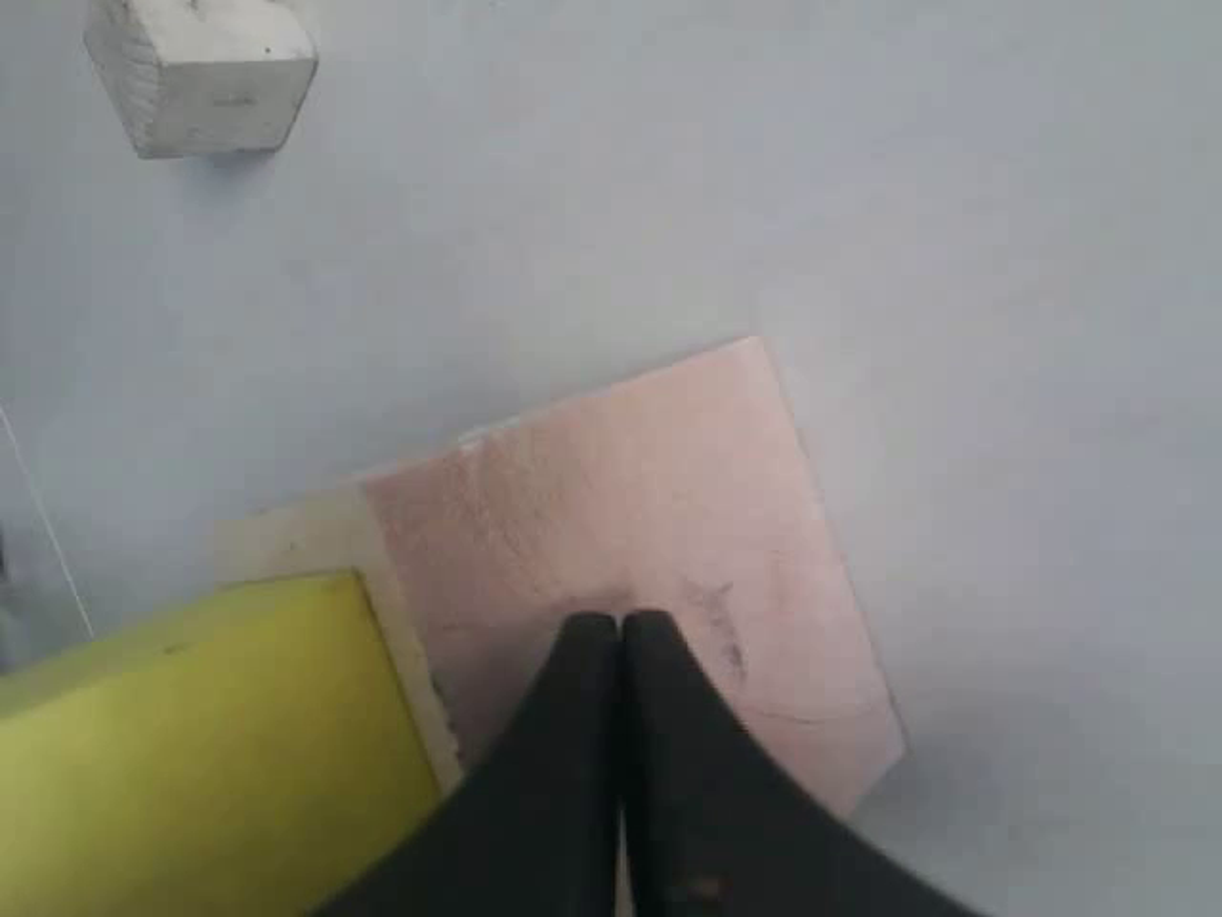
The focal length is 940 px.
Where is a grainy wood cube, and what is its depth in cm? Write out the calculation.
Pixel: (205, 77)
Endpoints: (102, 79), (310, 79)
Size in the image = 310 − 102 = 208 px
Real size ≈ 5.2 cm
Distance = focal length × real size ÷ size in the image = 940 × 5.2 ÷ 208 = 23.5 cm
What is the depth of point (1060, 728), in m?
0.14
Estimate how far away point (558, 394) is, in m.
0.21
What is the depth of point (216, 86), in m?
0.24
